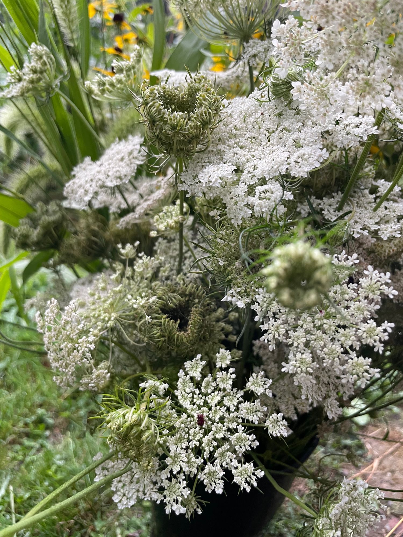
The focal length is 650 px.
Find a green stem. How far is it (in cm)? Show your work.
Location: (180, 212)
Edge pixels: (179, 157), (180, 272)
Span in pixels = √((180 − 179)² + (272 − 157)²) = 115 px
True span ≈ 5.6 cm
Distance from the camera = focal length × true span ÷ span in pixels = 650 × 5.6 ÷ 115 = 31.7 cm
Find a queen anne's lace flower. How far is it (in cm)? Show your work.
Location: (189, 437)
Edge pixels: (97, 479), (270, 381)
Span in pixels = √((270 − 97)² + (479 − 381)²) = 199 px
True span ≈ 9.2 cm
Distance from the camera = focal length × true span ÷ span in pixels = 650 × 9.2 ÷ 199 = 30.1 cm
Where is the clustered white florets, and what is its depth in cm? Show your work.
Location: (266, 154)
Edge pixels: (183, 189), (370, 117)
Span in pixels = √((370 − 183)² + (189 − 117)²) = 200 px
True span ≈ 9.1 cm
Distance from the camera = focal length × true span ÷ span in pixels = 650 × 9.1 ÷ 200 = 29.6 cm
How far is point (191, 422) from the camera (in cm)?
30.2
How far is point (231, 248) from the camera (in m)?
0.297
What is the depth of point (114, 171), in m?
0.343
